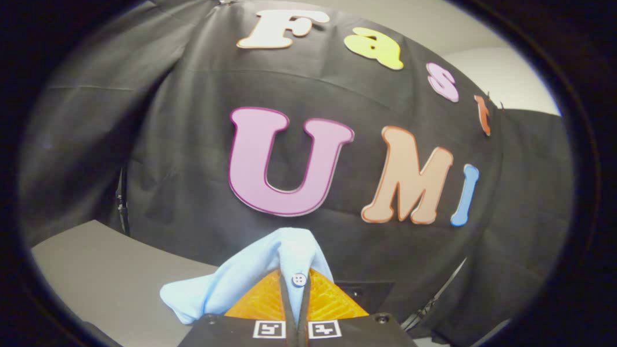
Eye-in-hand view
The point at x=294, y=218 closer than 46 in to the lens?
yes
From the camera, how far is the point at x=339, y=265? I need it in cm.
About 51.4 cm.
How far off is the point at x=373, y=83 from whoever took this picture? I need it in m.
The depth is 0.503 m.
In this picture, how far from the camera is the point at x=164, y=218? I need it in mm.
It's 434 mm away.
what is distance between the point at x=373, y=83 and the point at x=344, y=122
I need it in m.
About 0.194 m.
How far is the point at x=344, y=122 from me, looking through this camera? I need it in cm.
48.9 cm, roughly.
